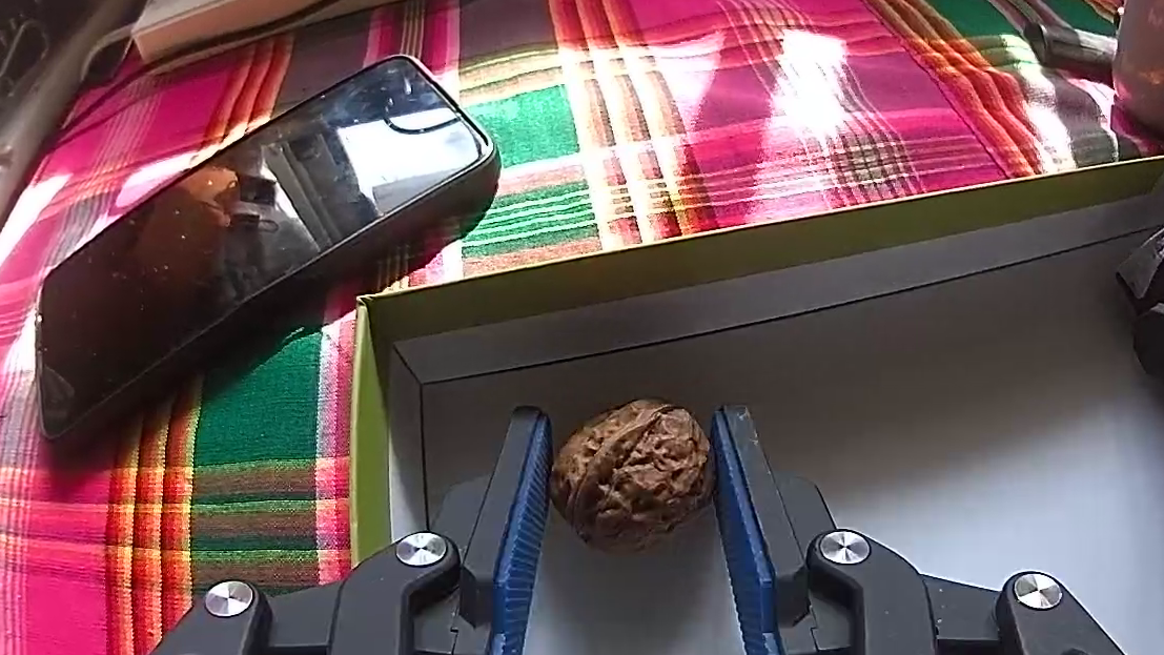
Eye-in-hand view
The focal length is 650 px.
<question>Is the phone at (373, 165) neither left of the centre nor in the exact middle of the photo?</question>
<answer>No</answer>
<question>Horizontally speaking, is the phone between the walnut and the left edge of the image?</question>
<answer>Yes</answer>
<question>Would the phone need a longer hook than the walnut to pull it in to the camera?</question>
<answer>Yes</answer>
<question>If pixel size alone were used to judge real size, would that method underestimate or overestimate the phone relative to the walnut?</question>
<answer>Underestimate</answer>
